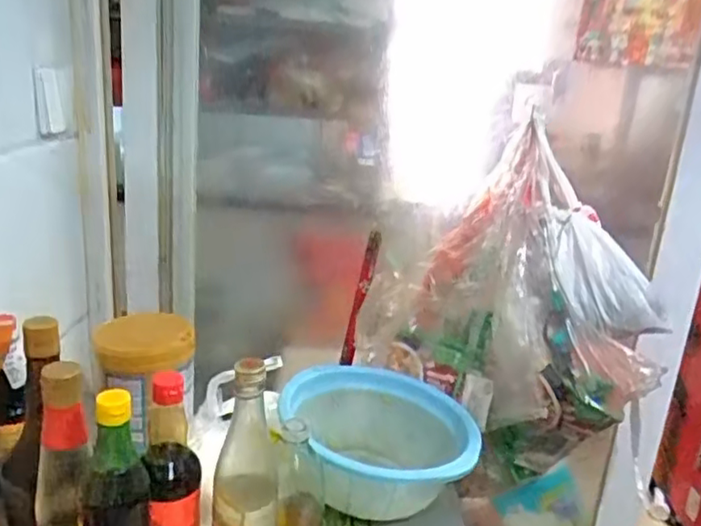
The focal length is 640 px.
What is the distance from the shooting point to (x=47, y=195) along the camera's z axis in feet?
2.791

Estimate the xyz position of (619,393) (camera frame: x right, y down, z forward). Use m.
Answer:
(0.352, 0.170, 0.841)

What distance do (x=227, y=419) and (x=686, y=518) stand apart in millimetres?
1866

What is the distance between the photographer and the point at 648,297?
0.923 metres

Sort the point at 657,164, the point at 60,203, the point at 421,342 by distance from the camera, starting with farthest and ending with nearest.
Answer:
the point at 657,164 → the point at 421,342 → the point at 60,203

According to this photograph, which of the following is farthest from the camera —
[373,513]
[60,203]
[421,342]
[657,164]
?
[657,164]

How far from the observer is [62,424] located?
577 mm

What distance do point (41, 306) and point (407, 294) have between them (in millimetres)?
626

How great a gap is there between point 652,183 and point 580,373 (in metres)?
1.733

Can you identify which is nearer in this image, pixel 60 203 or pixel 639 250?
pixel 60 203

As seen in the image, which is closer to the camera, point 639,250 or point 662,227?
point 662,227

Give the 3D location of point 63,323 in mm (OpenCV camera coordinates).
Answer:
(-510, 107, 1142)

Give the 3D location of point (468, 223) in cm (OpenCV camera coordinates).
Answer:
(17.4, -5.9, 95.2)

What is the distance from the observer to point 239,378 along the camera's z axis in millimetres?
584

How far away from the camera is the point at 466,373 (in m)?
0.946

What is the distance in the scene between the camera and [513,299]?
2.994 ft

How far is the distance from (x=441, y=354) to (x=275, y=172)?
202.6cm

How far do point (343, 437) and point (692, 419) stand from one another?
1541 mm

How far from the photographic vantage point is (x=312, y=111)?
220.9 cm

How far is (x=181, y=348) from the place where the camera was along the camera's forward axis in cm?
82.6

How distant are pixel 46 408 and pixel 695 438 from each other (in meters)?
2.030

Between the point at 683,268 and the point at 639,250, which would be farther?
the point at 639,250

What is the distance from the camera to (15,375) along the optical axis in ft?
2.404
